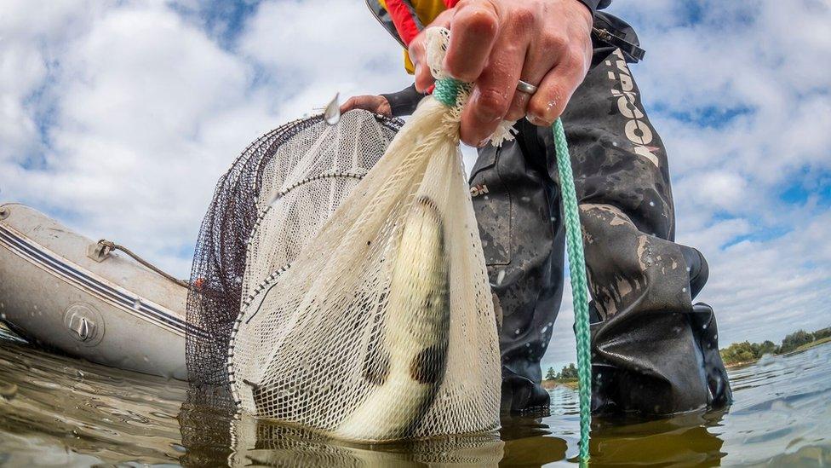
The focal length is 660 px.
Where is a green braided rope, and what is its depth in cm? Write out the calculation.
Position in the image: (575, 255)
Edge pixels: (467, 84), (586, 459)
Size in the image = sqrt((586 - 467)^2 + (459 - 84)^2) = 393 px
Physical size ≈ 45.3 cm
Depth = focal length * physical size / size in the image = 660 * 45.3 / 393 = 76.1 cm
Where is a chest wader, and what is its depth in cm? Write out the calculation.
Position in the image: (616, 251)
Edge pixels: (598, 12), (639, 411)
Size in the image = sqrt((639 - 598)^2 + (411 - 12)^2) = 401 px
Physical size ≈ 74.6 cm
Depth = focal length * physical size / size in the image = 660 * 74.6 / 401 = 122.8 cm
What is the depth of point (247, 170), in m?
1.557
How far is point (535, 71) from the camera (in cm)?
80.4
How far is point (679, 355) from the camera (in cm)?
108.0
